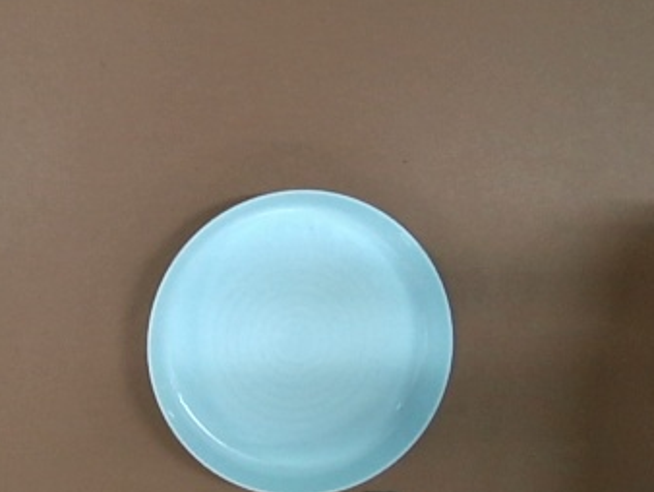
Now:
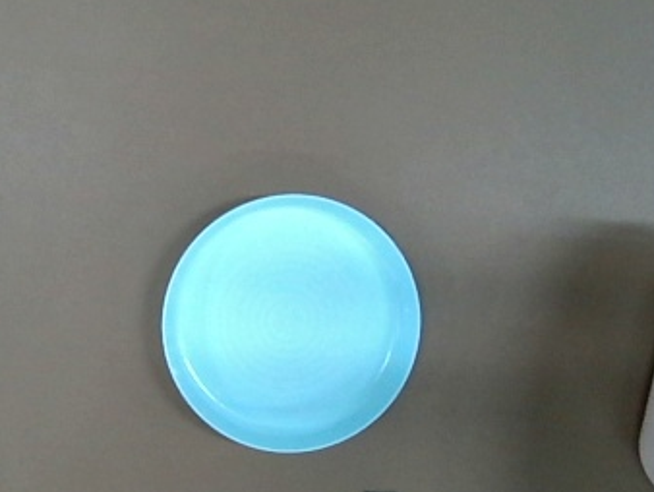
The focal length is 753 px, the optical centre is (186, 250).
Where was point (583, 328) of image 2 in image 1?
[639, 328]
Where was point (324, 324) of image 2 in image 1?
[338, 341]
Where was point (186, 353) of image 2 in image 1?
[179, 386]
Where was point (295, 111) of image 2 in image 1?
[290, 92]
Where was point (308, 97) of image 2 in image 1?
[305, 76]
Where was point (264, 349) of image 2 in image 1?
[269, 375]
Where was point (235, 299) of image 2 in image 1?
[232, 318]
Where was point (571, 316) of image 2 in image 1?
[625, 316]
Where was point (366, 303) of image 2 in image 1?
[387, 314]
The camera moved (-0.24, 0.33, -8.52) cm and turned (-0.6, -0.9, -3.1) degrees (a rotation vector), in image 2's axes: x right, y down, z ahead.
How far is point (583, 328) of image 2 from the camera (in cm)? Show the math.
In image 1: (639, 328)
Lens distortion: small
With the camera's turn undone = (639, 328) rotated by (0.6, 0.9, 3.1) degrees = (650, 346)
Shift in x = 650 - 583 = 67 px
Pixels from centre = 650 - 186 = 464 px
Depth = (focal length * move right - pixels from centre * move ahead) / shift = (753 * (-0.24) - 464 * (-8.52)) / 67 = (-180.72 - (-3953.28)) / 67 = 3772.56 / 67 = 56.3 cm
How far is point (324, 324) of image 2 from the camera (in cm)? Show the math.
In image 1: (338, 341)
Lens distortion: small
With the camera's turn undone = (338, 341) rotated by (0.6, 0.9, 3.1) degrees = (345, 342)
Shift in x = 345 - 324 = 21 px
Pixels from centre = 345 - 186 = 159 px
Depth = (focal length * move right - pixels from centre * move ahead) / shift = (753 * (-0.24) - 159 * (-8.52)) / 21 = (-180.72 - (-1354.68)) / 21 = 1173.96 / 21 = 55.9 cm
